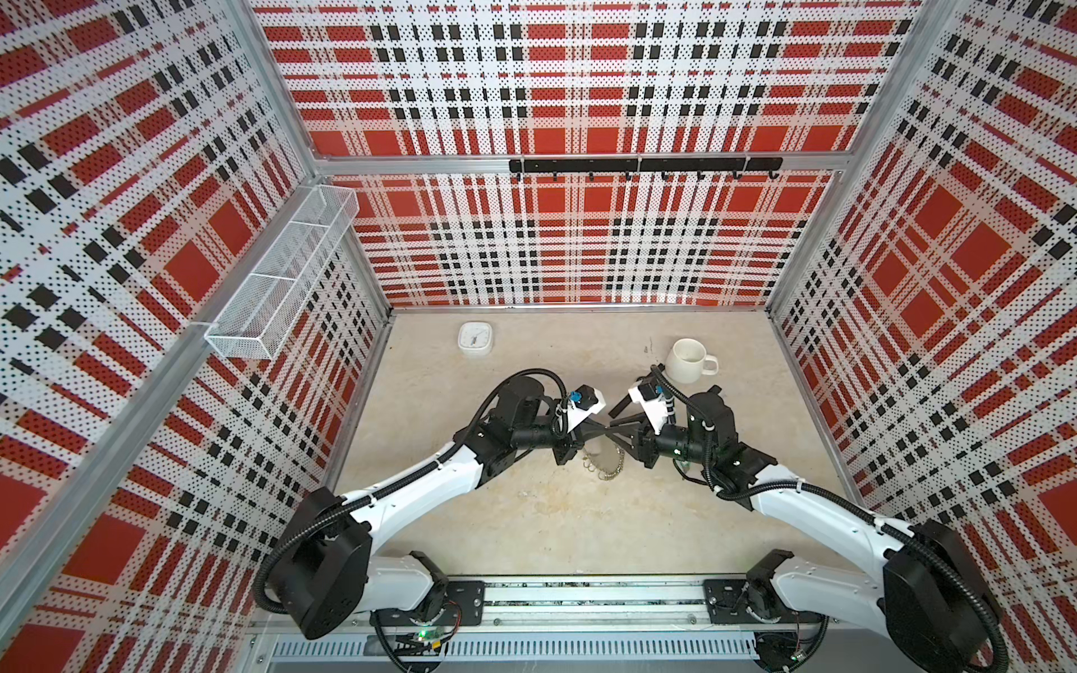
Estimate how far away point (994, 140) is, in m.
0.638
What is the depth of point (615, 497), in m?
0.882
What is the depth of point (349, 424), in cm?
104.5
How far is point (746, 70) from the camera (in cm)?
79.9
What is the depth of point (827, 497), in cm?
51.5
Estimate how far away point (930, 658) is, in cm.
41.9
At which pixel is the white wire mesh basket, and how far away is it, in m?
(249, 326), 0.690 m
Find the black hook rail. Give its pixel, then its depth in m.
(629, 166), 0.922 m
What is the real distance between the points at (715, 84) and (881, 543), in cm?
82.5
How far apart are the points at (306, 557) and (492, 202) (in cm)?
83.5
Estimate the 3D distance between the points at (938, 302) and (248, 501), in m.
1.284
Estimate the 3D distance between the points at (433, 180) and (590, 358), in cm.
59.4
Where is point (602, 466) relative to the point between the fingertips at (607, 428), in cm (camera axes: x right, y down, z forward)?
0.2, 10.9, 12.8
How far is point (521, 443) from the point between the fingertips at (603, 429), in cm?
17.4
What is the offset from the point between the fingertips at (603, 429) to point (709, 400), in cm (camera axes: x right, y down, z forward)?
15.4, -7.0, -12.0
